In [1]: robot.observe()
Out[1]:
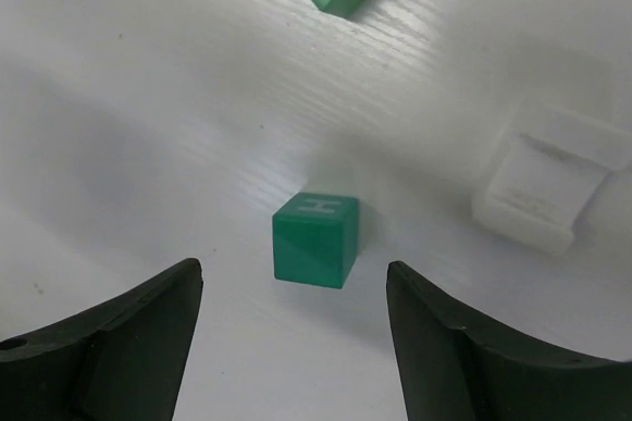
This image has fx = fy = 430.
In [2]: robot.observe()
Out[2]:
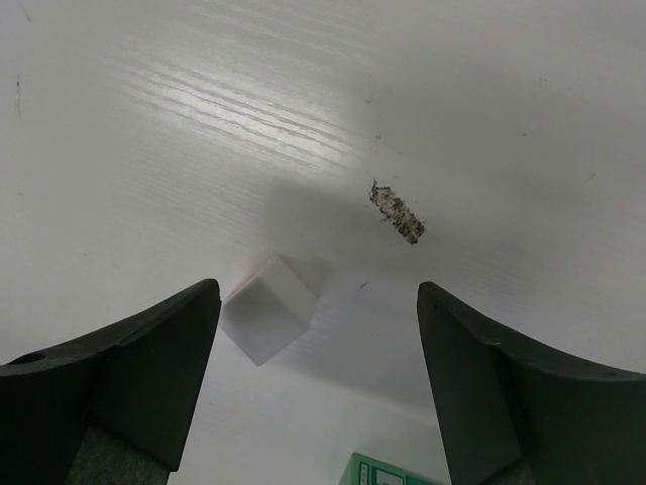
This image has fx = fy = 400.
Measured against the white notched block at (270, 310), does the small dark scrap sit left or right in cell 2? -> Right
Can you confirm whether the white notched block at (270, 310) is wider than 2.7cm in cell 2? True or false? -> True
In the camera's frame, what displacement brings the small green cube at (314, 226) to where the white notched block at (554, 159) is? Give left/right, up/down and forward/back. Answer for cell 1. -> 8.0cm to the right, 2.3cm up and 2.2cm back
